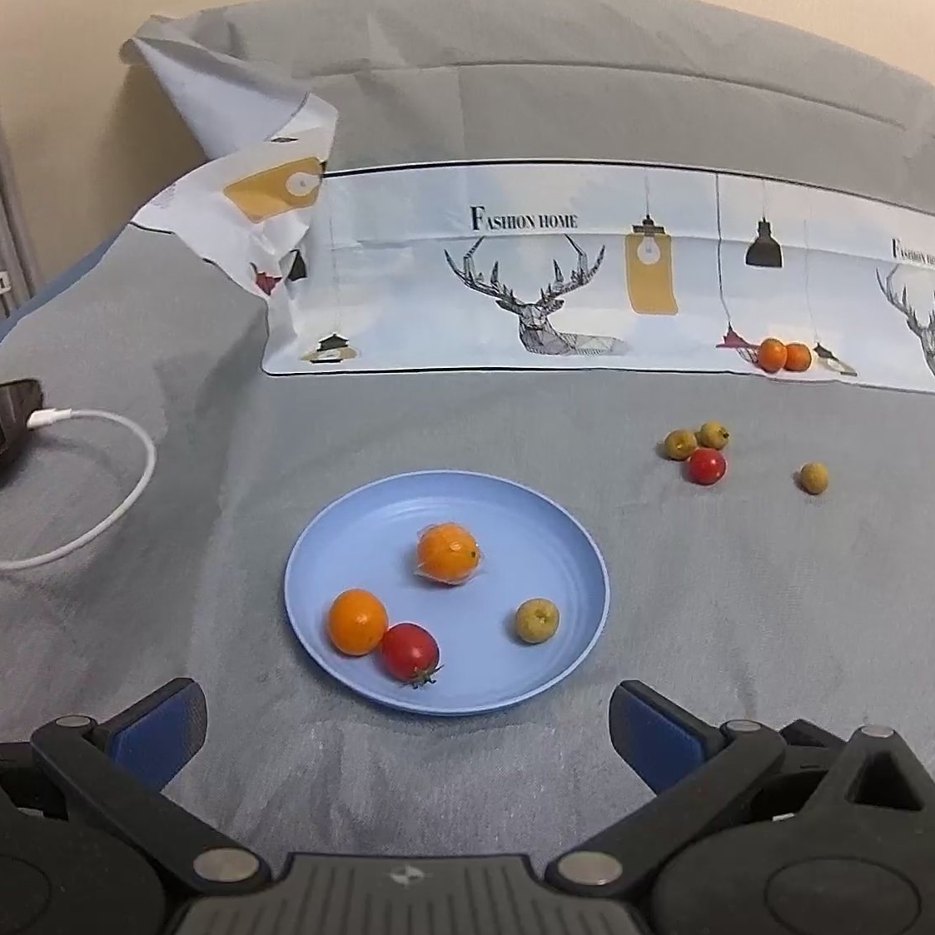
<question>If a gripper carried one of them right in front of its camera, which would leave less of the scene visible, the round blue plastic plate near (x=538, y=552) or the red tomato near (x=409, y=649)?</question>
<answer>The round blue plastic plate</answer>
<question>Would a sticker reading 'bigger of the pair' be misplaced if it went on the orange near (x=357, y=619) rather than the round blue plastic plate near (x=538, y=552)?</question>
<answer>Yes</answer>
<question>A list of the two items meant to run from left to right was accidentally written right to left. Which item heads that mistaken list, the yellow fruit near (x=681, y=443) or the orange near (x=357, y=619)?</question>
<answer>The yellow fruit</answer>
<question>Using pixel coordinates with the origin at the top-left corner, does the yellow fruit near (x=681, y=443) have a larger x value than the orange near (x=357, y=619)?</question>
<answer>Yes</answer>
